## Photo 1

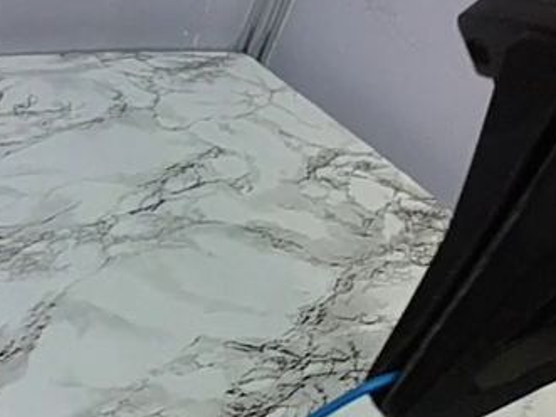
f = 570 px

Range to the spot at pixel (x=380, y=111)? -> approx. 0.605 metres
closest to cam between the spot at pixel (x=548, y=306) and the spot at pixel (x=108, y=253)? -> the spot at pixel (x=548, y=306)
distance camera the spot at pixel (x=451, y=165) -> approx. 0.561 metres
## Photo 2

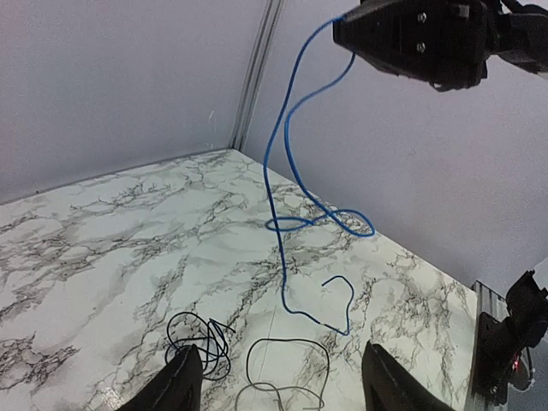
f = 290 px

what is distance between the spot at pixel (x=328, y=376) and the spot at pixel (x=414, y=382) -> approx. 0.259 metres
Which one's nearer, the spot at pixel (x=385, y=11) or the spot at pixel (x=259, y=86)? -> the spot at pixel (x=385, y=11)
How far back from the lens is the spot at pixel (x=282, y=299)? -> approx. 0.370 metres
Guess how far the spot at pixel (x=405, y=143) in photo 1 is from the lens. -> approx. 0.589 metres
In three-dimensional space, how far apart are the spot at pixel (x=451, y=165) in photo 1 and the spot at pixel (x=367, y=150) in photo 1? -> approx. 0.091 metres
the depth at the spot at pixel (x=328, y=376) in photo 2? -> approx. 0.283 metres
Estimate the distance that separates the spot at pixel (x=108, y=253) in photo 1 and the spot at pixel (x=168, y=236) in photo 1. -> approx. 0.043 metres
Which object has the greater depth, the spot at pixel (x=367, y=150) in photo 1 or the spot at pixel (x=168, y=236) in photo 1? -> the spot at pixel (x=367, y=150) in photo 1
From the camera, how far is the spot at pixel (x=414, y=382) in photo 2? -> approx. 0.064 metres
